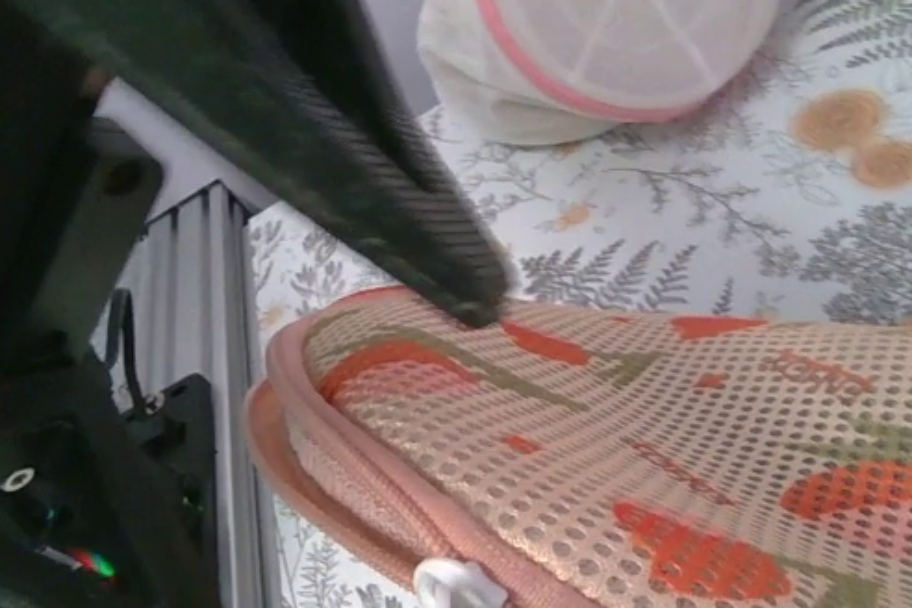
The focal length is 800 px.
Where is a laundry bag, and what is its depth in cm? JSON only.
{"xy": [586, 39], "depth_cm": 38.6}
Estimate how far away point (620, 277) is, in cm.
38.2
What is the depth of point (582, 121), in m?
0.428
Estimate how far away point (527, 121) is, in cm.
43.2
